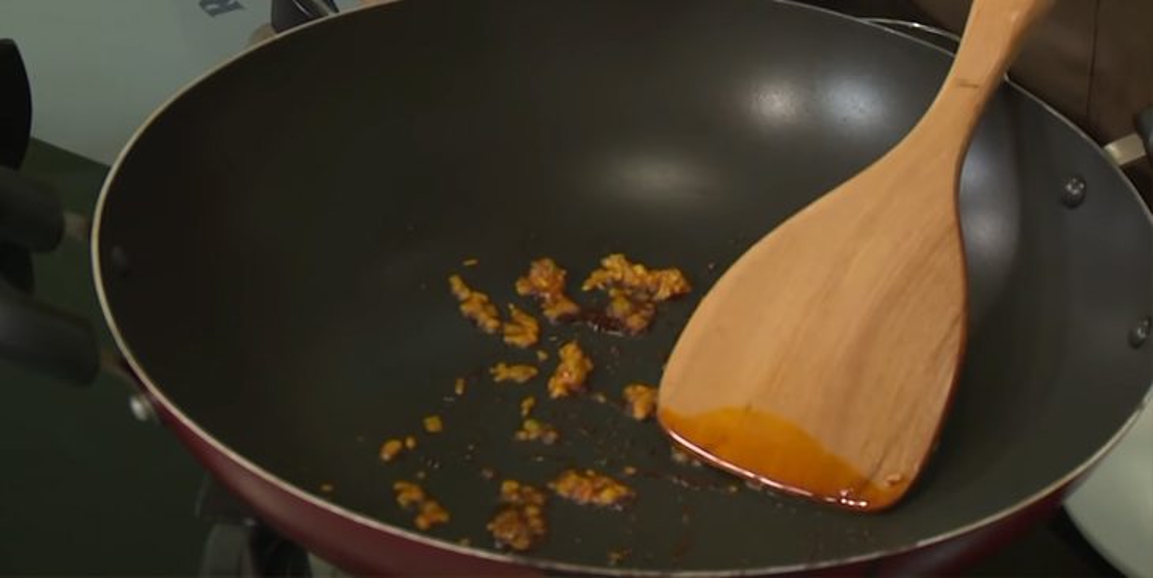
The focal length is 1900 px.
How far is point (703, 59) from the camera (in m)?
0.660
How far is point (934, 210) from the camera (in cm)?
55.2
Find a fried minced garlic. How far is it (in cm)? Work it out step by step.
Pixel: (635, 289)
Endpoints: (582, 285), (691, 289)
Apparent size = sqrt((691 - 582)**2 + (289 - 285)**2) = 109 px
Actual size ~ 3.6 cm
Distance from the camera = focal length * actual size / apparent size = 1900 * 3.6 / 109 = 62.8 cm
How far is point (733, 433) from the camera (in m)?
0.558
